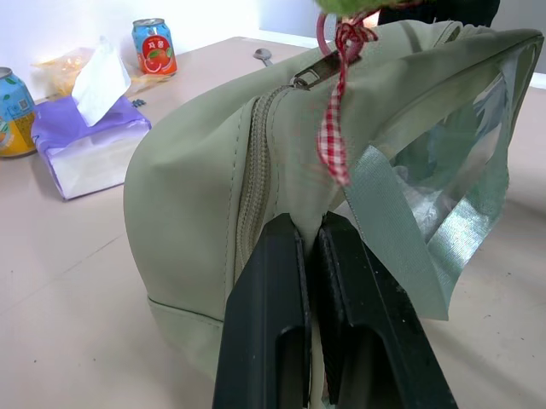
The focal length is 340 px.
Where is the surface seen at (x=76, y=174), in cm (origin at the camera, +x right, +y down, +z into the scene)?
(-18.3, -2.8, 30.7)

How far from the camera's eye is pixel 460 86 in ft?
0.421

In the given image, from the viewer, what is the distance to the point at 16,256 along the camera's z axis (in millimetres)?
260

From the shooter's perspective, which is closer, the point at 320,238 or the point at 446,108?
the point at 320,238

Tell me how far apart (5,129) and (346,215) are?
410 millimetres

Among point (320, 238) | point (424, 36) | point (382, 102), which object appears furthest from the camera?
point (424, 36)

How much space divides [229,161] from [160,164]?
31 mm

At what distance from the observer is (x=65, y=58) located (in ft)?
1.696

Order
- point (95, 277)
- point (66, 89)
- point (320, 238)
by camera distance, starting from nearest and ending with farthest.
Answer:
point (320, 238)
point (95, 277)
point (66, 89)

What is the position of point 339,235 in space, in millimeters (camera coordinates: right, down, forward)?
(15, 7, 77)

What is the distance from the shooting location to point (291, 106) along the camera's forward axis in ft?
0.313

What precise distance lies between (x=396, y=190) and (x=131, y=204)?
0.101 meters

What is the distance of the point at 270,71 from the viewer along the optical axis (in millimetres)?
148

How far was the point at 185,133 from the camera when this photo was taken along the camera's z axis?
0.126 m

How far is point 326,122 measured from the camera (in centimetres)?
9.1

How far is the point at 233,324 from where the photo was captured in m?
0.061

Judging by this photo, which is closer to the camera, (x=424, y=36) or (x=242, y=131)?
(x=242, y=131)

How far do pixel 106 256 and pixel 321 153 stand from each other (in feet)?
0.752

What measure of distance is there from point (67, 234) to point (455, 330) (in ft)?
0.983

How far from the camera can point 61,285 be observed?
0.778ft

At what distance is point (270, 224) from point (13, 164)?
1.337ft

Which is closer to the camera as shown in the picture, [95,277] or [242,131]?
[242,131]

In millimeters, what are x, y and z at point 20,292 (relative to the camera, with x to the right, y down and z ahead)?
(-180, 62, 233)
